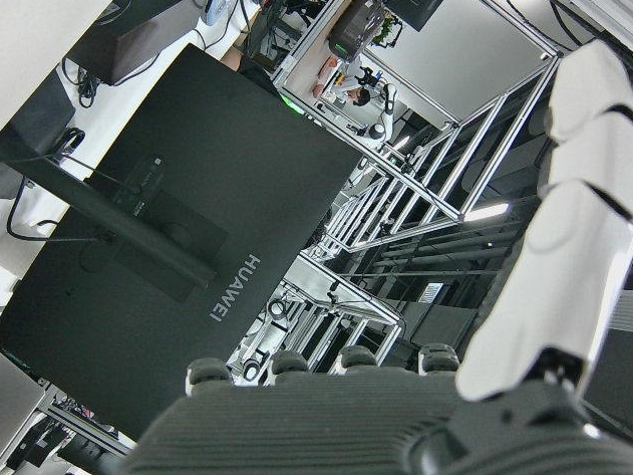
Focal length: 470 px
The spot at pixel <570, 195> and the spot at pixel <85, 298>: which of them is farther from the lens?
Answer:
the spot at pixel <85, 298>
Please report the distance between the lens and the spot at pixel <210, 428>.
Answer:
8.7 centimetres
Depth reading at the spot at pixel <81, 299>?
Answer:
67.1 centimetres
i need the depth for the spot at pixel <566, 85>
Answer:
10.2 centimetres
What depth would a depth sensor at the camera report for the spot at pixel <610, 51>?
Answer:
10.5 centimetres
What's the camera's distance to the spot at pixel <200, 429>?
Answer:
8.7 centimetres
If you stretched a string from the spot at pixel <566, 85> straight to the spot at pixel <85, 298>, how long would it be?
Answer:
69.8 centimetres
